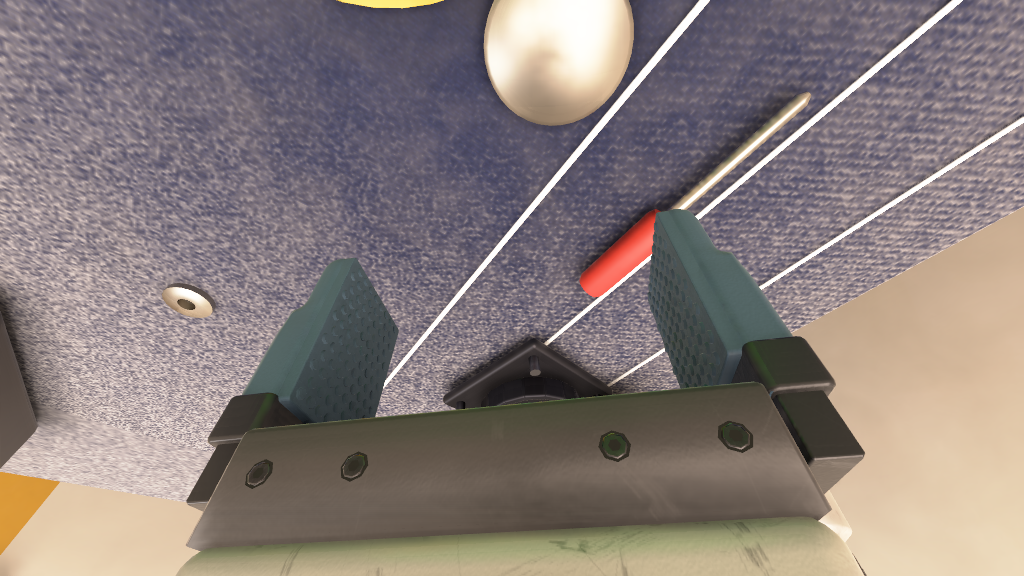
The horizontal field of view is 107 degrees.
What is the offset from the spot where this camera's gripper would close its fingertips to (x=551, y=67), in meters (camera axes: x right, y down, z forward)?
(0.025, -0.133, 0.104)

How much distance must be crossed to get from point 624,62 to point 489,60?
0.08 m

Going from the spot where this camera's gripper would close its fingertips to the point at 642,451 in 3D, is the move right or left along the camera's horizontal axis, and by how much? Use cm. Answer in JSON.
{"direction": "right", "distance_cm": 2.1}

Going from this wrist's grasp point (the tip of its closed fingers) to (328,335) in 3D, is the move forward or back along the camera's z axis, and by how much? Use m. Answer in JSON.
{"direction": "back", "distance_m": 0.028}

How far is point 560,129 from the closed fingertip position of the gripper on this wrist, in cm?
18.1

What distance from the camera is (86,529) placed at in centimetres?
113.9

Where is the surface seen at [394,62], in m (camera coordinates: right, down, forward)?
(-0.075, -0.143, 0.242)

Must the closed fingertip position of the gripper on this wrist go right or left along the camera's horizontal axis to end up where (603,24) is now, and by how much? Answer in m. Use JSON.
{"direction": "right", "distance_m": 0.054}

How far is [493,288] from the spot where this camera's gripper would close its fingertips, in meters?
0.25

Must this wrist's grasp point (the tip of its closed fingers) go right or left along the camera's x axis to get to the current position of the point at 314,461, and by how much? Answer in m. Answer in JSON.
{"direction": "left", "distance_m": 0.034}

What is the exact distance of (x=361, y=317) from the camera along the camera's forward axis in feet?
0.40

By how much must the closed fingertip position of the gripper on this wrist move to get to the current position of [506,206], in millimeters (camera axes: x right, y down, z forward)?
(-4, -64, 183)

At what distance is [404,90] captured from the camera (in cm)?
25.3

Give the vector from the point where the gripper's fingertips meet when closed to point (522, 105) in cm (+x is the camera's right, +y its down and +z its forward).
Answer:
(0.8, -11.7, 11.9)

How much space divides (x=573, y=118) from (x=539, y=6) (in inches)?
2.61

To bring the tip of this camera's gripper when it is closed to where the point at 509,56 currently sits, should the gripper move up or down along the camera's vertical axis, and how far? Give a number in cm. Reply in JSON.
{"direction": "up", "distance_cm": 13.8}

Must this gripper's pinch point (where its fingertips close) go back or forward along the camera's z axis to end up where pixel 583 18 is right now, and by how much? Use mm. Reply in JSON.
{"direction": "forward", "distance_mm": 87}

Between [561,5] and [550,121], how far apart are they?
0.06 metres

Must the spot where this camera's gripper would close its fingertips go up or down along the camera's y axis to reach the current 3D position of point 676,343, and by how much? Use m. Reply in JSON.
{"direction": "down", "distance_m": 0.019}

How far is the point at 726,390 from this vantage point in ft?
0.20
